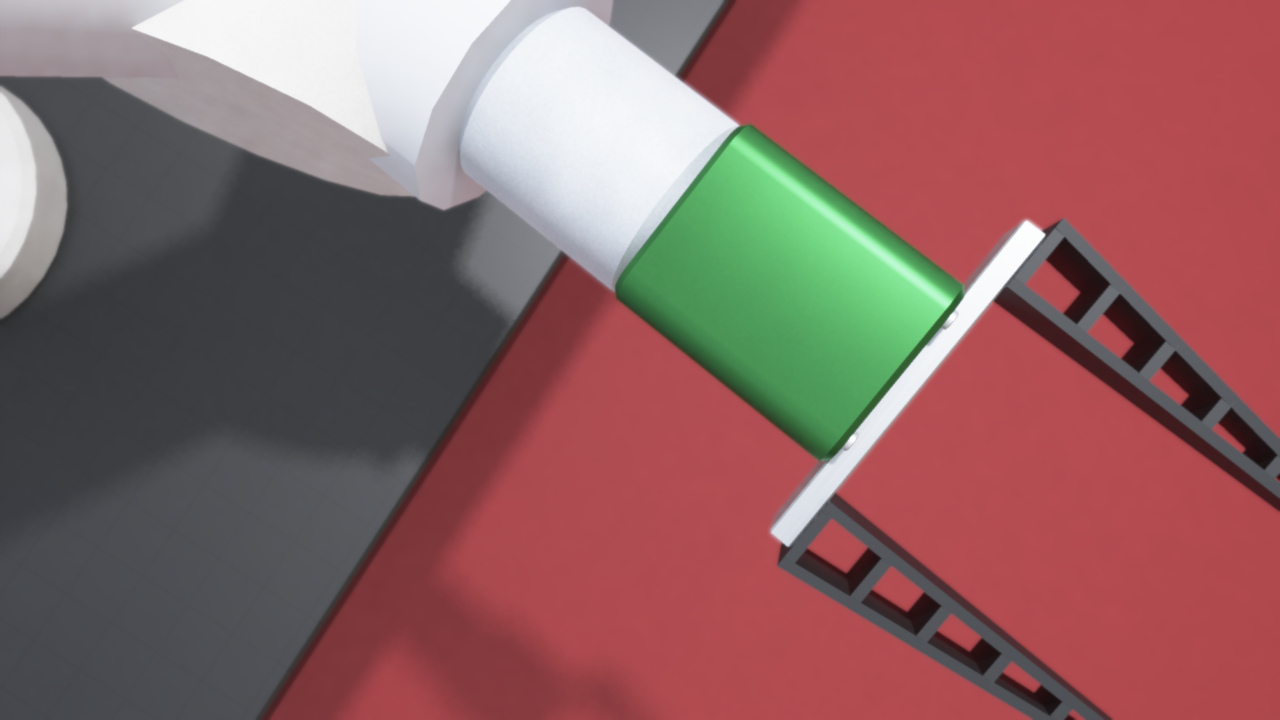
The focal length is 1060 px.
3D dist point 39,268 to point 533,299: 22 cm
camera range gap point 596,545 over point 10,112: 63 cm
depth reading for point 533,299: 49 cm
estimated depth of point 39,268: 47 cm
direct distance point 1165,614–point 43,192: 109 cm
